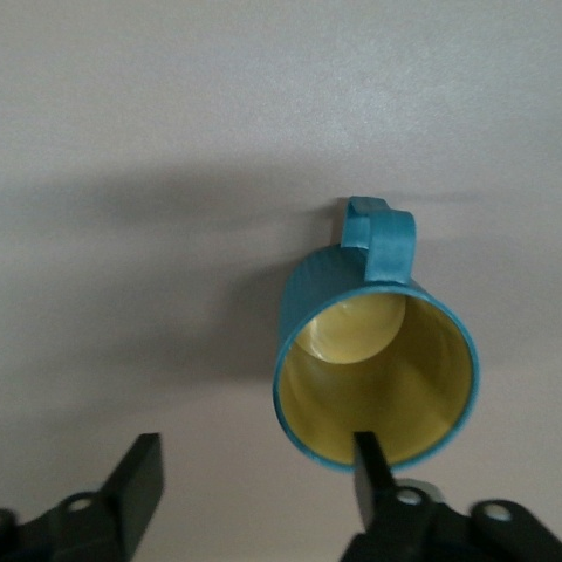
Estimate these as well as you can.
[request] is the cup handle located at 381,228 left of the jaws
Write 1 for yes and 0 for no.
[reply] 0
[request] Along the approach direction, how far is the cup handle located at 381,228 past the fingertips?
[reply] around 1.7 centimeters
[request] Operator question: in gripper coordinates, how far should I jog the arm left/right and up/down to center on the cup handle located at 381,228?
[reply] right 4.6 centimeters, then up 7.9 centimeters
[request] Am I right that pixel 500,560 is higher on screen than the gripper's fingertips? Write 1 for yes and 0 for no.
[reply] 0
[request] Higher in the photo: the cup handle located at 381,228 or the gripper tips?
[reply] the cup handle located at 381,228
